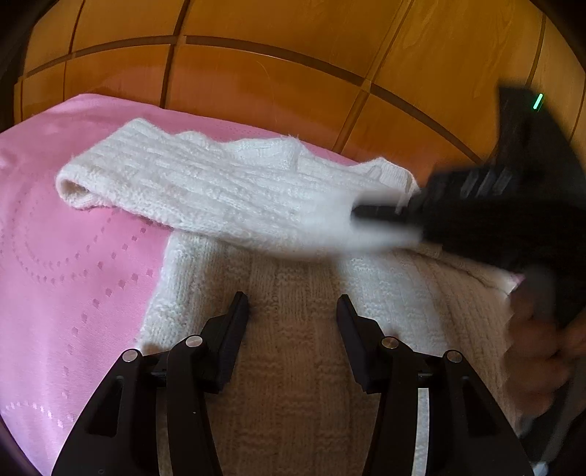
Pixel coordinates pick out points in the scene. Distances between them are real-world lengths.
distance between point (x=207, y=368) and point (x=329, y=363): 6.0 cm
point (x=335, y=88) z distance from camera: 32.7 cm
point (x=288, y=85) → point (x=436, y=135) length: 31.9 cm
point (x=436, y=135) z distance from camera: 36.4 cm
